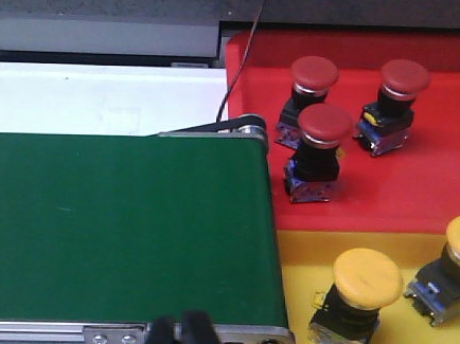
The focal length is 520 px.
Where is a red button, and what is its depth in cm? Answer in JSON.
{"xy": [314, 72], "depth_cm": 41.2}
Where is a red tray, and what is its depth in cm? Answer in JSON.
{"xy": [456, 167], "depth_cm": 45.3}
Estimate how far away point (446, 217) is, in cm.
41.7
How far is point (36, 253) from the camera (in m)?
0.309
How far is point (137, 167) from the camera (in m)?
0.354
